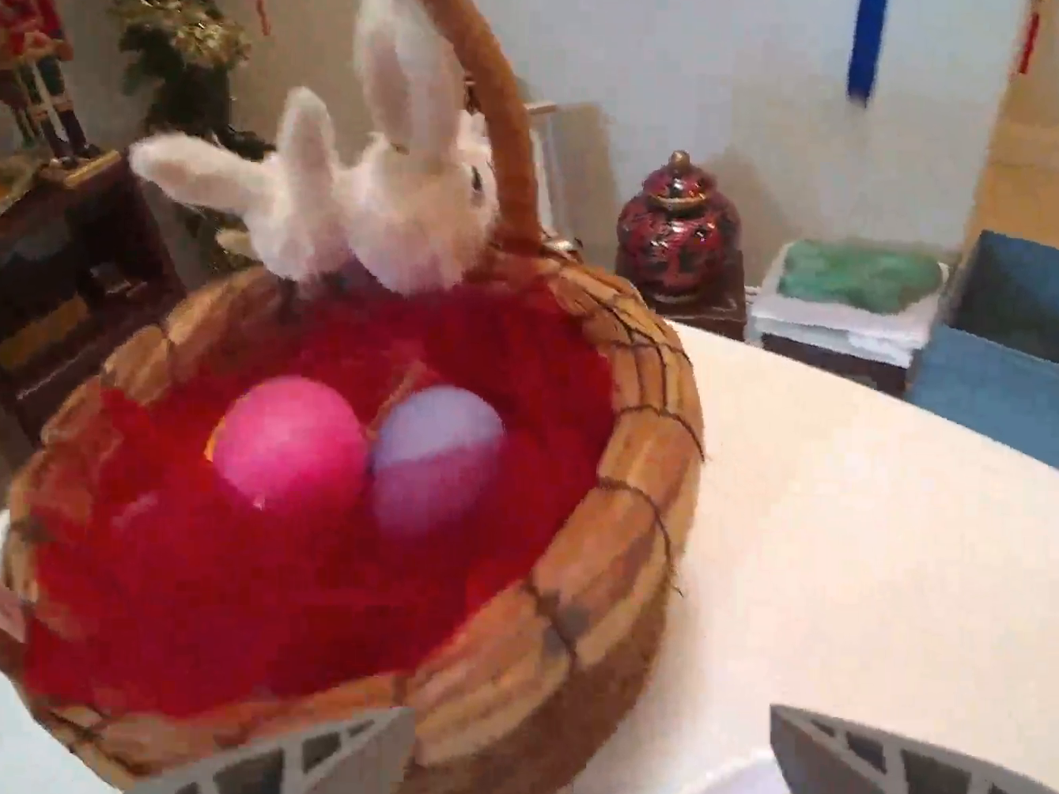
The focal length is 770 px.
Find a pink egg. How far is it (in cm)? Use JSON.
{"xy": [285, 448], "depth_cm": 19.1}
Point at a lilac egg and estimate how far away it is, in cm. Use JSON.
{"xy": [440, 443], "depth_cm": 21.3}
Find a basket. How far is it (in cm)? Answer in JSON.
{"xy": [538, 677], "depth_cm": 17.9}
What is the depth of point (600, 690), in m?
0.225
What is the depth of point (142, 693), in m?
0.168
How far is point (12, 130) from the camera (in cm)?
102.4
